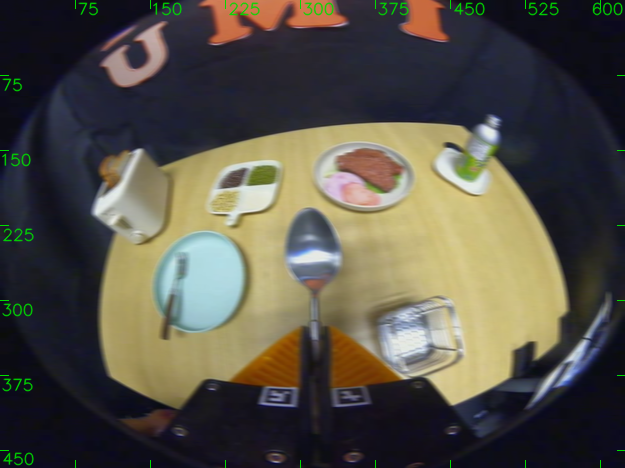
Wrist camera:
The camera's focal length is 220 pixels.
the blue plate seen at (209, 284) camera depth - 34.8 cm.
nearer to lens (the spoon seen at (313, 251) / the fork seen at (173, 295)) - The spoon.
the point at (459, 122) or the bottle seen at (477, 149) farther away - The point at (459, 122).
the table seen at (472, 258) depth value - 30.6 cm.
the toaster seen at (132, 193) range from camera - 32.9 cm.
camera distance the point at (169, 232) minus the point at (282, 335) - 14.1 cm.
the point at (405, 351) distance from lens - 25.2 cm.
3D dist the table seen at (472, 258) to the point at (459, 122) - 61.5 cm.
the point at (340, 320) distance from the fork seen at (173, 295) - 28.6 cm.
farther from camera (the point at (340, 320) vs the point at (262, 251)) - The point at (262, 251).
